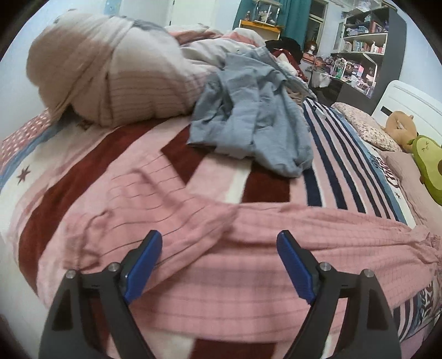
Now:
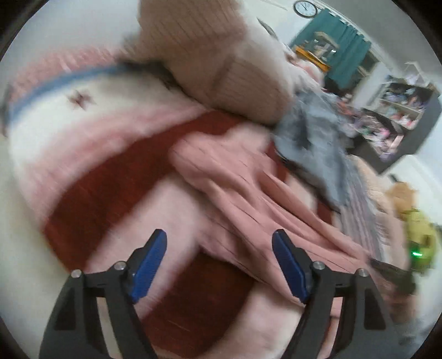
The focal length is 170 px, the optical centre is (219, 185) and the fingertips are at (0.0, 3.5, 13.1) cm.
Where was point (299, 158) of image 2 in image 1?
[206, 135]
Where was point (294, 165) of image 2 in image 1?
[205, 144]
